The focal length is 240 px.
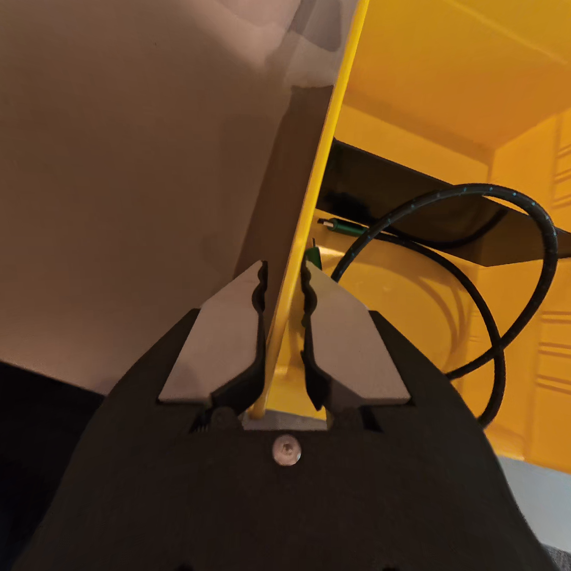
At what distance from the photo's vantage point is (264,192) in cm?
20.6

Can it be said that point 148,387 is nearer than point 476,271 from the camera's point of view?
Yes

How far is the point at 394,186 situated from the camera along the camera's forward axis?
0.520 feet

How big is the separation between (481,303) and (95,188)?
1.065 ft

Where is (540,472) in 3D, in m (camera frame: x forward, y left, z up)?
(0.225, -0.240, -0.176)

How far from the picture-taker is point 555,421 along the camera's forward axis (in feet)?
0.523

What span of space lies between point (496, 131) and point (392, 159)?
105mm

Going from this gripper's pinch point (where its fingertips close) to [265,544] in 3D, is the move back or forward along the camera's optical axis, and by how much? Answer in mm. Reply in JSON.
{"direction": "back", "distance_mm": 115}

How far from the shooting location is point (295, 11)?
231mm

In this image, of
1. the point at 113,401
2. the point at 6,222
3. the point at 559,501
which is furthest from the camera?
the point at 559,501

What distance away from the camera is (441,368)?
217mm

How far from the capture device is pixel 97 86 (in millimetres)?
189

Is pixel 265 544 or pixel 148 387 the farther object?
pixel 148 387

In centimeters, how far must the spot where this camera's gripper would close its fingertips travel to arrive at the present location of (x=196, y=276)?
7.9

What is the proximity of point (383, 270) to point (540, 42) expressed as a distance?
0.616 feet

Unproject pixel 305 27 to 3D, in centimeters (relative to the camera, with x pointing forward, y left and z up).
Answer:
(23.1, -2.0, 24.8)

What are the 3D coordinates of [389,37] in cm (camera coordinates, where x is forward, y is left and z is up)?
(18.4, -8.0, 19.0)

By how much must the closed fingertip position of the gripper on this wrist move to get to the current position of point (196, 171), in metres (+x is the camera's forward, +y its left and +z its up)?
(0.044, 0.073, 0.080)

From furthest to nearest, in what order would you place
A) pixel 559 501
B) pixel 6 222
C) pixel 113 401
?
pixel 559 501 > pixel 6 222 > pixel 113 401

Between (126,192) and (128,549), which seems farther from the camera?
(126,192)

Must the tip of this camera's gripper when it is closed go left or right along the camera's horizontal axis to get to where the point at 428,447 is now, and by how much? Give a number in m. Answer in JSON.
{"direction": "right", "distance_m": 0.032}

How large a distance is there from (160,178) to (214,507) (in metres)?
0.213

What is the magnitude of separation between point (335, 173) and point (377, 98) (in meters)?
0.131

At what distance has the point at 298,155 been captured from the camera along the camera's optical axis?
0.215m

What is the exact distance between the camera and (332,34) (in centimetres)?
23.6

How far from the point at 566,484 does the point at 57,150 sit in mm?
529

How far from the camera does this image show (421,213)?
177mm
